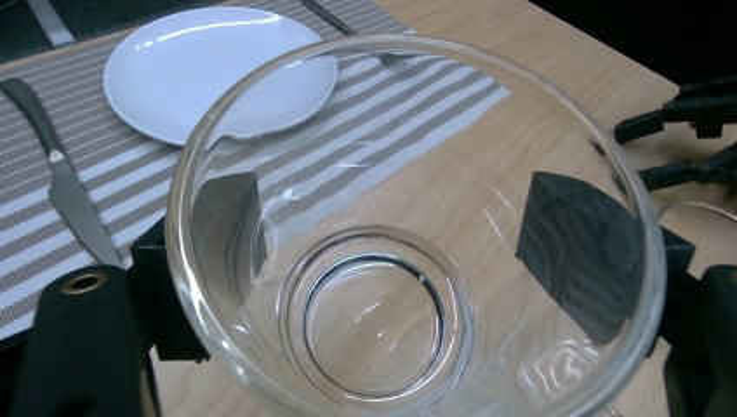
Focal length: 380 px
Based on this photo, what's the distance between the surface at [671, 207] and the surface at [652, 398]? Answer: ~17.7 cm
What's the distance to the plate at [174, 70] from the camera position? Answer: ~34.8 cm
What depth would a depth sensor at the camera report for the surface at [652, 398]? Answer: ~23.9 cm
Depth comparison between the surface at [671, 207] and the surface at [219, 28]: which is farther? Answer: The surface at [219, 28]
Camera distance of the surface at [56, 237]? Answer: ~25.4 cm
what is distance of the surface at [687, 204] to the camera Answer: ~33.7 cm
How much distance separates the camera from the surface at [318, 23]? Answer: ~43.2 cm
Checking: how far is the surface at [72, 303] from my camera right now? Answer: ~6.2 cm
